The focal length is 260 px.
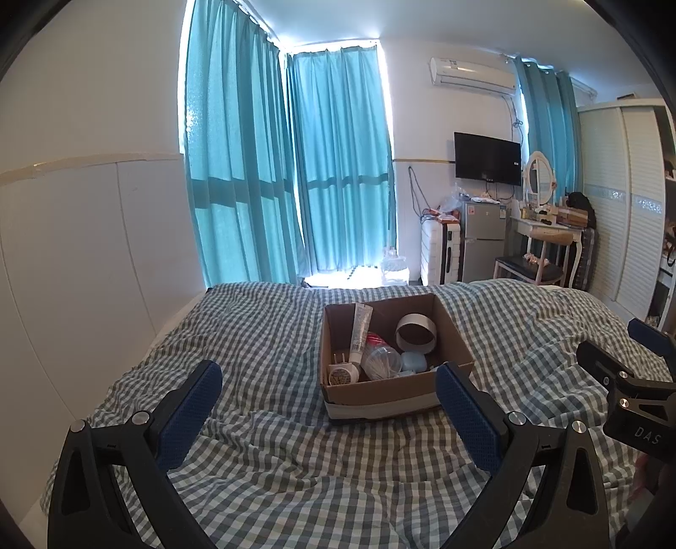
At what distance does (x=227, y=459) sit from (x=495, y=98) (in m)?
3.01

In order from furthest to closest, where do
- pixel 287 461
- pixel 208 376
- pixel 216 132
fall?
1. pixel 216 132
2. pixel 287 461
3. pixel 208 376

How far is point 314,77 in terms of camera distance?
1.91 meters

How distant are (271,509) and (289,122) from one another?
2.57m

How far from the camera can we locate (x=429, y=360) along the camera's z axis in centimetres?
44.9

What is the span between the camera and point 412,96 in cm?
179.6

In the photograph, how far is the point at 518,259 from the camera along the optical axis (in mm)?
1526

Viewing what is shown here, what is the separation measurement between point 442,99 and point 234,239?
218.6 cm

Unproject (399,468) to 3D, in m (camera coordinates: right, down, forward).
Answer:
(0.098, 0.244, 0.285)

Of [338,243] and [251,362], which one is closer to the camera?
[251,362]

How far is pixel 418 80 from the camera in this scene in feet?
5.60

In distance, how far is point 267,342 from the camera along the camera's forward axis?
0.55m

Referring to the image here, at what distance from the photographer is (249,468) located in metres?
0.27

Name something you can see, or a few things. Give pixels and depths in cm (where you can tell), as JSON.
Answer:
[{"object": "clear bottle", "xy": [382, 359]}, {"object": "white tube", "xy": [361, 333], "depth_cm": 43.3}, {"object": "tape roll", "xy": [416, 333], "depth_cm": 50.4}, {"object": "checked bedspread", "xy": [270, 455], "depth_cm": 28.1}, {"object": "cardboard box", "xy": [380, 392], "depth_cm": 32.1}]

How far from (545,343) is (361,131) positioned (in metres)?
2.35

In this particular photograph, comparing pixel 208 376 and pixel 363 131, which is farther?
pixel 363 131

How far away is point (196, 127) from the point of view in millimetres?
884

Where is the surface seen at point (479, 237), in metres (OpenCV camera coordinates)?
(1.227, -0.423, 1.823)
